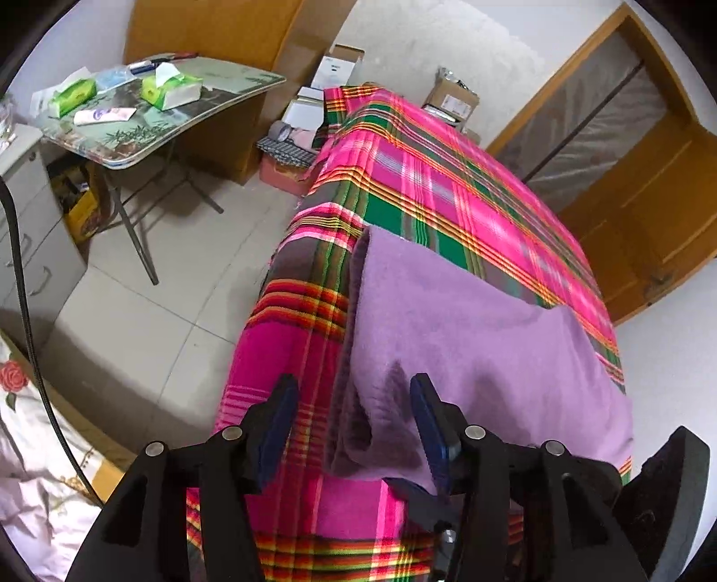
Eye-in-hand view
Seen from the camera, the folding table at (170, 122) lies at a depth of 12.9 inches.
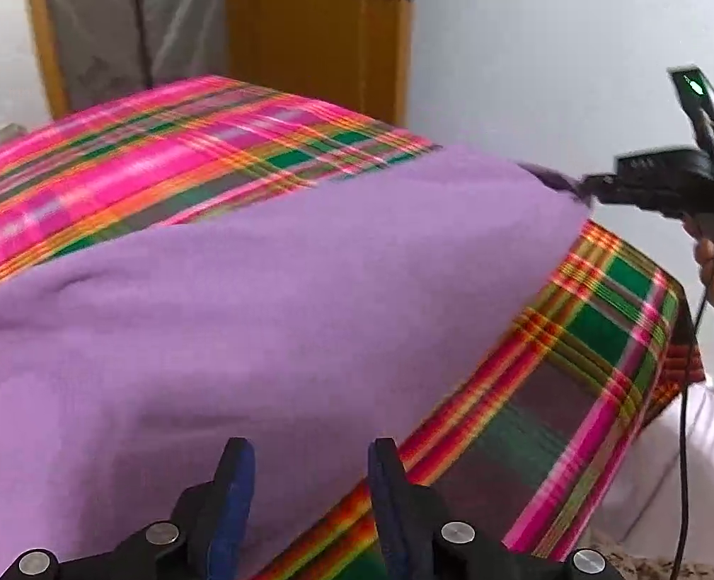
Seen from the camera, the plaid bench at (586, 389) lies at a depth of 7.6 inches.
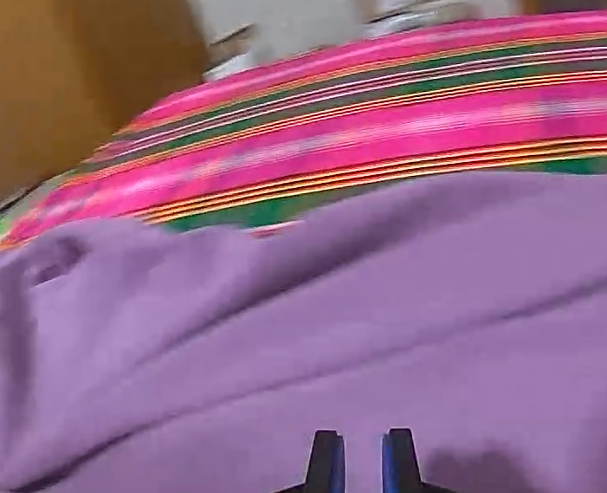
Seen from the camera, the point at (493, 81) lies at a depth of 16.7 inches.
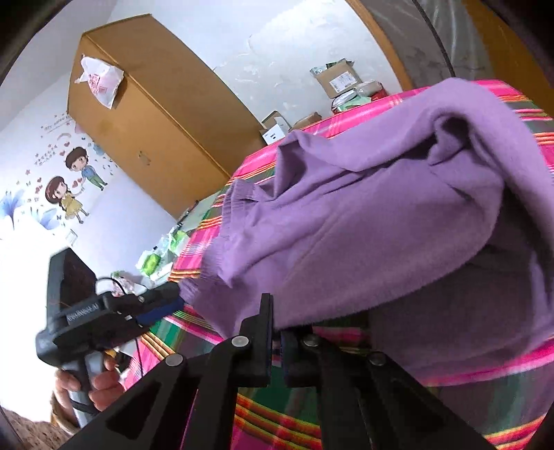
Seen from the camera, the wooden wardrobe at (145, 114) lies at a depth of 31.2 inches.
